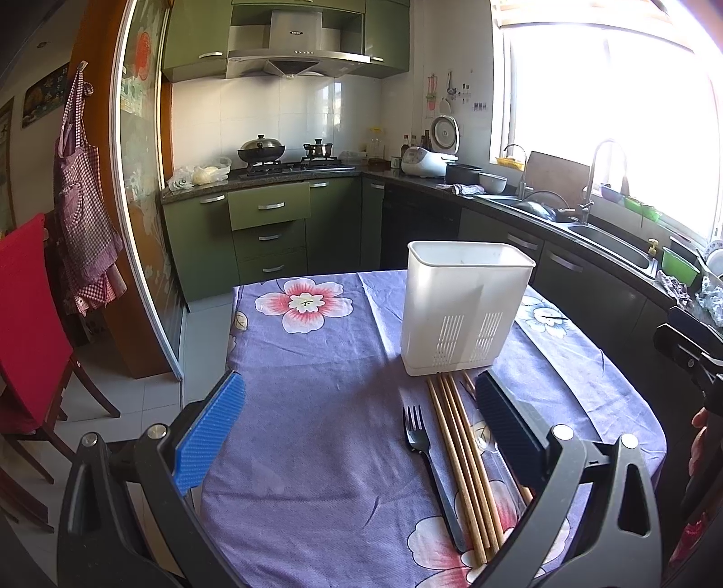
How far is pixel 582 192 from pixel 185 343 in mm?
2240

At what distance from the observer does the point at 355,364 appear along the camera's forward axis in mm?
357

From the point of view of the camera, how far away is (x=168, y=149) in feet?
4.570

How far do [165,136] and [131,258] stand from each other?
3.917 ft

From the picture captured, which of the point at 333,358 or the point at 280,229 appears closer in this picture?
the point at 333,358

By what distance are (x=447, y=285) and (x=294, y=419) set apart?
0.215 meters

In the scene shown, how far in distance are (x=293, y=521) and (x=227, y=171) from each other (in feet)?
6.166

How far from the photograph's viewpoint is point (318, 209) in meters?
1.689

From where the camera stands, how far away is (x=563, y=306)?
28.62 inches

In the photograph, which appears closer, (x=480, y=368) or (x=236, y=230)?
(x=480, y=368)

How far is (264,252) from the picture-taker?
5.473 ft

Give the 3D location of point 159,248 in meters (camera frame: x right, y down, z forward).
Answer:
(-1.079, -0.256, 1.203)

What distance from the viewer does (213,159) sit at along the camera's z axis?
5.448 feet

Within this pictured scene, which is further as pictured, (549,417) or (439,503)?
(549,417)

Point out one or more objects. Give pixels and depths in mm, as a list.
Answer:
- white plastic utensil holder [466,308]: 284 mm
- black fork [429,466]: 228 mm
- bench [316,362]: 357 mm

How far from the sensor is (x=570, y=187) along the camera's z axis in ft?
3.192

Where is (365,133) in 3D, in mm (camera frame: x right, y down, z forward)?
(53, -1410, 2120)

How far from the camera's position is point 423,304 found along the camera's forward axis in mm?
278
